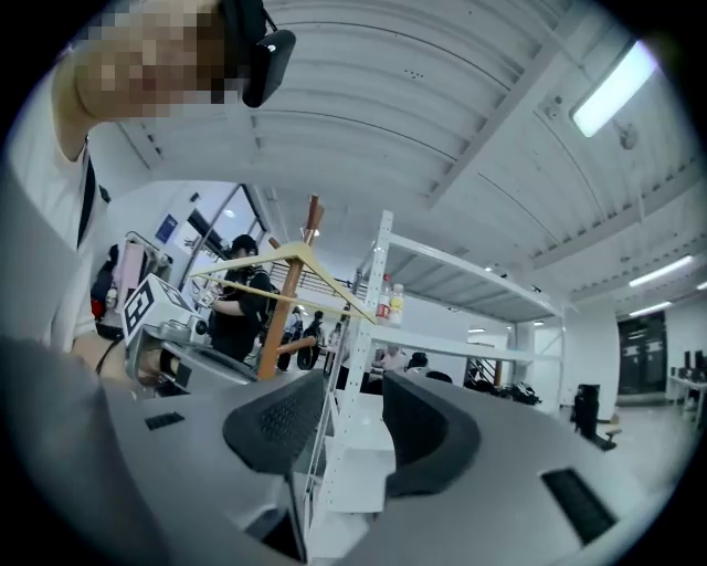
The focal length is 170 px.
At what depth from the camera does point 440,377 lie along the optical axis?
3.088 ft

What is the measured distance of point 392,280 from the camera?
118.0cm

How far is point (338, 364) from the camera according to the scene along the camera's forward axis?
1.07 m

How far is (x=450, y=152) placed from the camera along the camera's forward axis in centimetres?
104.8
